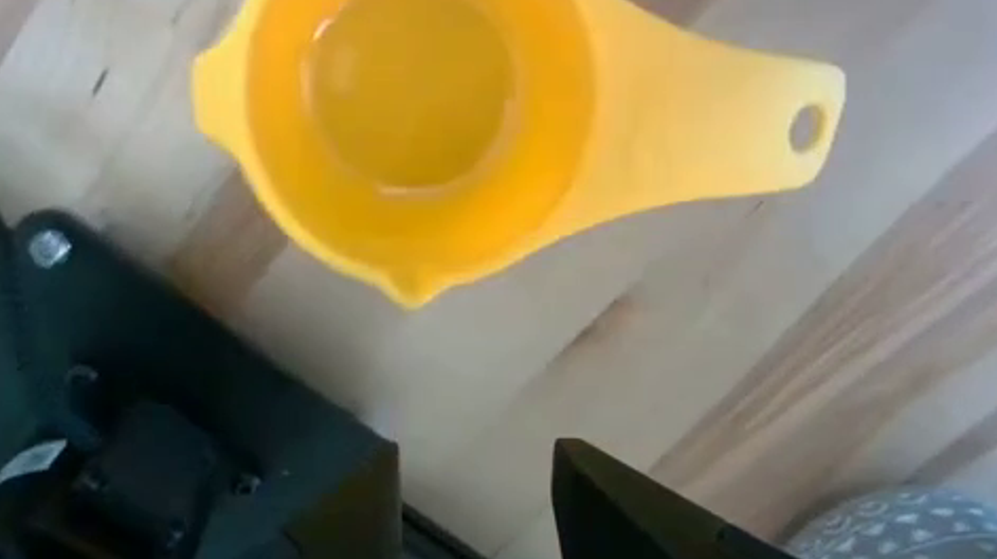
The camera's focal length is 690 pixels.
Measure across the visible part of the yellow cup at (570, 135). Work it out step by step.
True size ≈ 14.1 cm
Edge pixels: (208, 135), (832, 135)
Size in the image = 832 - 208 = 624 px
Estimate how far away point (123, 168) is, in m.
0.19
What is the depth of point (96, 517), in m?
0.16
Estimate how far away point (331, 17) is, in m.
0.17
